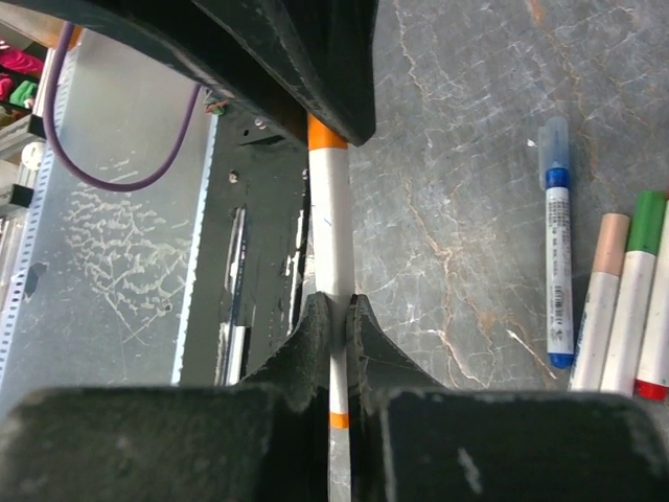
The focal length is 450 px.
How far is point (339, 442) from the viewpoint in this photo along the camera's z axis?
0.302ft

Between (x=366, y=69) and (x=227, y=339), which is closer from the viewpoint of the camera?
(x=366, y=69)

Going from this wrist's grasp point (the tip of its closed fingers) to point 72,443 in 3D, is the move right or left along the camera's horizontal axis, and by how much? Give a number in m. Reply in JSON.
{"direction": "left", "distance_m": 0.021}

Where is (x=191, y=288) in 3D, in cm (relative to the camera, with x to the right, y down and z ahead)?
(-12.5, 3.3, 40.2)

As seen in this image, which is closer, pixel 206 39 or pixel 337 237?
pixel 206 39

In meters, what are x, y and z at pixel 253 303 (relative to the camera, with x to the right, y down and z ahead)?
(-0.063, 0.042, 0.357)

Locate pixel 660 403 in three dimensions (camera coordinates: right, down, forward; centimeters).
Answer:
(14.7, 6.9, 19.8)

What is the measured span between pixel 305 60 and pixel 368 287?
210 millimetres

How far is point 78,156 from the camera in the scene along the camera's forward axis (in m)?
0.59

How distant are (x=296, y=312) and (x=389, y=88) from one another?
177 millimetres

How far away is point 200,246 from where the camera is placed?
1.334ft

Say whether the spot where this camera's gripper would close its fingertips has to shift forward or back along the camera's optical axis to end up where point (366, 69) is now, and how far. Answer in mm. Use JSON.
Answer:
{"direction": "back", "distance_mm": 18}

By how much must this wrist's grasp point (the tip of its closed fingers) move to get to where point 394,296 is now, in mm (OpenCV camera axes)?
(36, 12, 139)

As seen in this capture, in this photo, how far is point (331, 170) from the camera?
5.48 inches

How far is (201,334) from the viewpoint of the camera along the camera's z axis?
381mm

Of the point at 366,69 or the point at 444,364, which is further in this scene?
the point at 444,364

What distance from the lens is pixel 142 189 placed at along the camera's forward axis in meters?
0.48

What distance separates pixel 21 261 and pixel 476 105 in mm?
629

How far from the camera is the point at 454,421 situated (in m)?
0.03

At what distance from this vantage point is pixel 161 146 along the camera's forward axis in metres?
0.48

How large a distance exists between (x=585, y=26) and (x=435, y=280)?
171 mm

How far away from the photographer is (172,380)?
15.35 inches

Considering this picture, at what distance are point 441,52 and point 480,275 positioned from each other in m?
0.16

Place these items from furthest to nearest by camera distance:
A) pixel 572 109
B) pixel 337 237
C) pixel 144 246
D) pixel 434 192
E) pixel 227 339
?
pixel 144 246
pixel 227 339
pixel 434 192
pixel 572 109
pixel 337 237

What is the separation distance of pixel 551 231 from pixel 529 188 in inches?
1.33

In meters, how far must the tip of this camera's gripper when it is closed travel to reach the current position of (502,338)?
0.13

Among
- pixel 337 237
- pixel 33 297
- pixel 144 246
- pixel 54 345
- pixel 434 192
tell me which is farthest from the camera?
pixel 33 297
